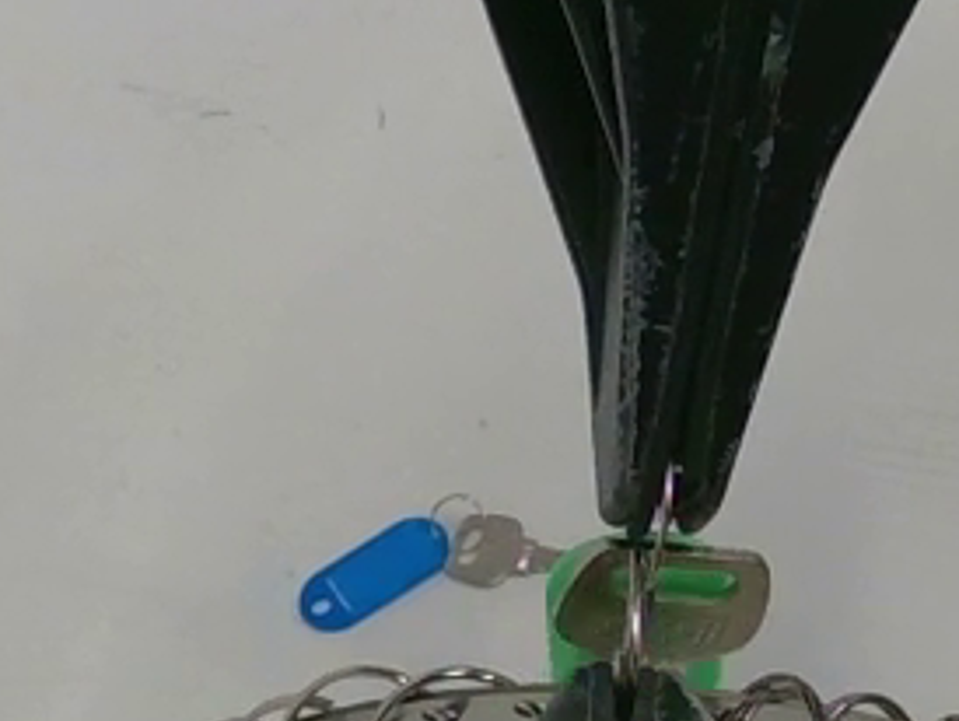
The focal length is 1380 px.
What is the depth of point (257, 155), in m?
0.523
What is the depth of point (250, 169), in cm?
51.8
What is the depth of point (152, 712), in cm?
38.9
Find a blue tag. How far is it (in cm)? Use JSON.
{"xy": [407, 554], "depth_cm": 40.7}
